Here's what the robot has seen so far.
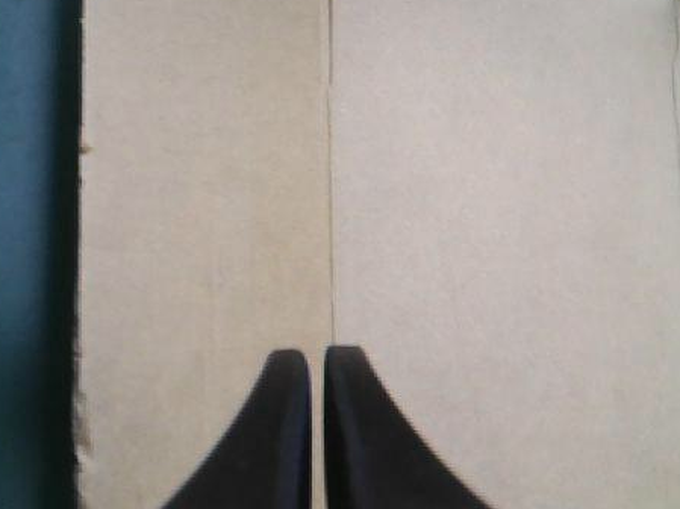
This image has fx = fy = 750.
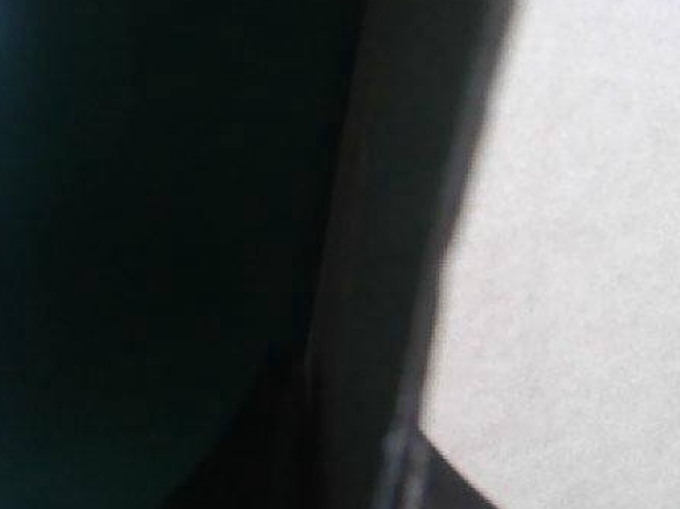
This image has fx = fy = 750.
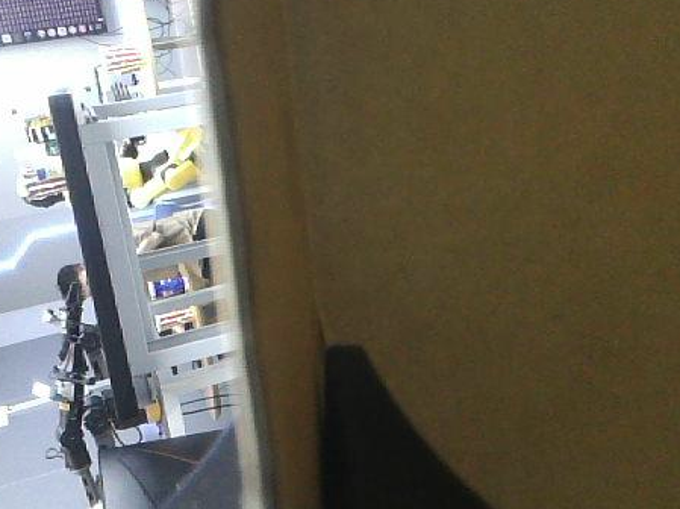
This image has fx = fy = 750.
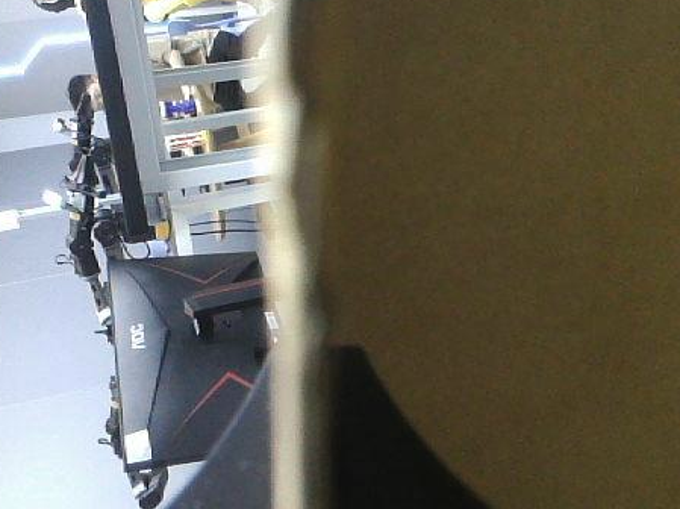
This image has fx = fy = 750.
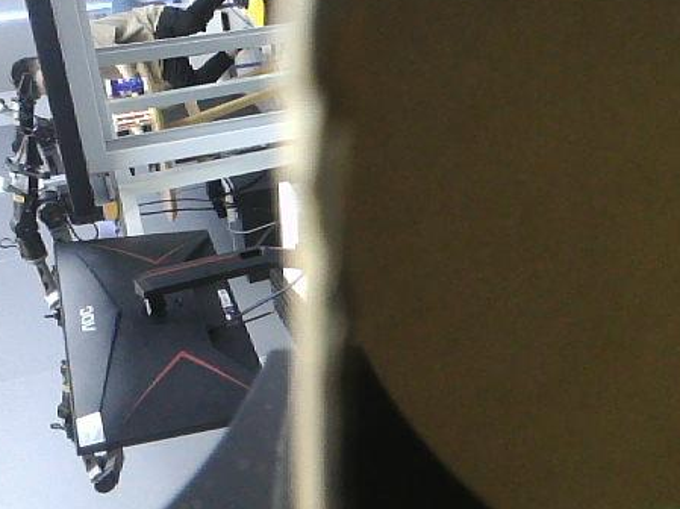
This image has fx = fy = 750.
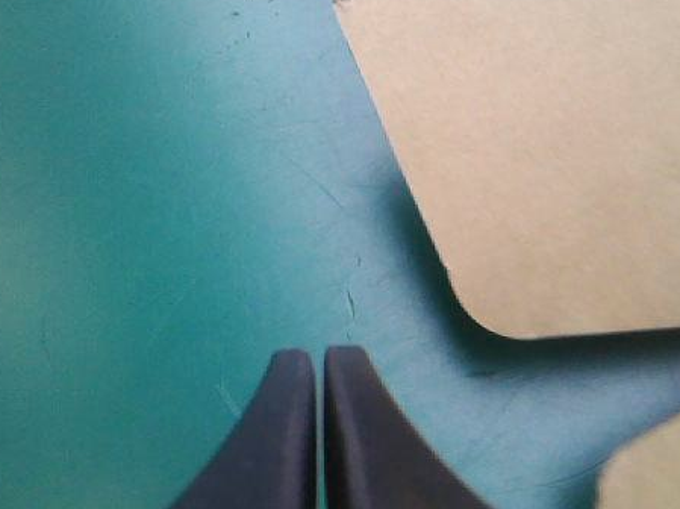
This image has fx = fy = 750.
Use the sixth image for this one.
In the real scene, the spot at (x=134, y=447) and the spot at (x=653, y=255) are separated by 6.9 inches, point to point.
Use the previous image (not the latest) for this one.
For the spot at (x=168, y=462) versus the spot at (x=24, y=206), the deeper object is the spot at (x=168, y=462).
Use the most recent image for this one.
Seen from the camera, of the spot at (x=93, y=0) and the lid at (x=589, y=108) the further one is the spot at (x=93, y=0).
